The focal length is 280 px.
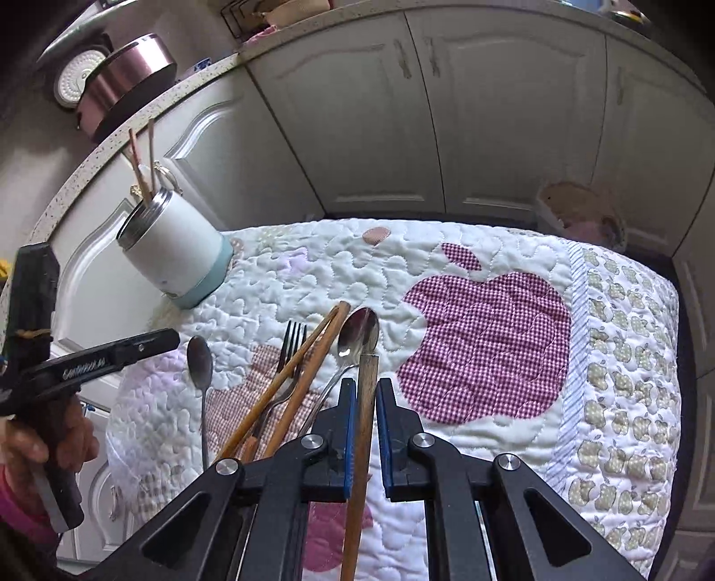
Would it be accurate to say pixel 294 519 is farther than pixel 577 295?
No

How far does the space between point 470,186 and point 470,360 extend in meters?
0.73

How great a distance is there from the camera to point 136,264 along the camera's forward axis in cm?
22.4

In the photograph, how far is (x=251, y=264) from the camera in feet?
0.93

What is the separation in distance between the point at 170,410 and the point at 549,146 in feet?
2.94

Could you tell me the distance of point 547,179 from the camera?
1.850ft

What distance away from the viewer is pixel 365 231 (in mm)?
247

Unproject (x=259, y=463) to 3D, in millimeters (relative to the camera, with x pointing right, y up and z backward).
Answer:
(-30, -44, -72)

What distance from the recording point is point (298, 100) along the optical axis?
0.58 m

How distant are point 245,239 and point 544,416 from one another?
1.154ft

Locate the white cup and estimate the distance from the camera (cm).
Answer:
(172, 253), 23.2 cm

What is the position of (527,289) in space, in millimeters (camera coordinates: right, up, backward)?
(124, 20, -177)

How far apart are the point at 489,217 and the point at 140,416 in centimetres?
97.0

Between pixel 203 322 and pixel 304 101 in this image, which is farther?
pixel 304 101

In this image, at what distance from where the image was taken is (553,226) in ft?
1.57

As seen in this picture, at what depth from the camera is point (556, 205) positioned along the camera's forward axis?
1.817ft

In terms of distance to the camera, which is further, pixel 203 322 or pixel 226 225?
pixel 226 225

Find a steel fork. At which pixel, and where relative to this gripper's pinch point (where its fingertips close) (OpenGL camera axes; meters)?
(289,353), offset (-0.055, 0.008, -0.080)

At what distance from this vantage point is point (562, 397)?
0.14 metres
